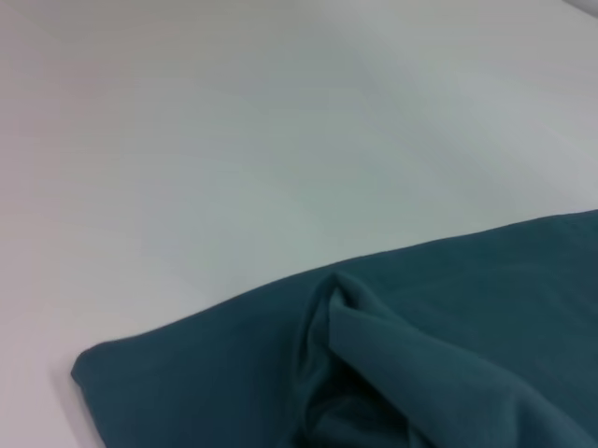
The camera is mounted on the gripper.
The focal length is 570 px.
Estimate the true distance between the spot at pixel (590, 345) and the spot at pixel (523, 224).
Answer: 11.3 cm
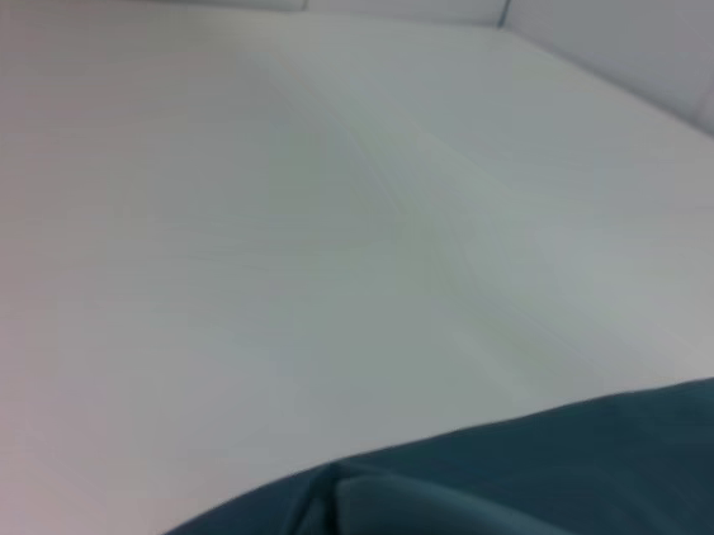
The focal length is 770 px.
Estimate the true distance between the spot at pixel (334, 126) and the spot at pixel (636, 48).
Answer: 59.6 cm
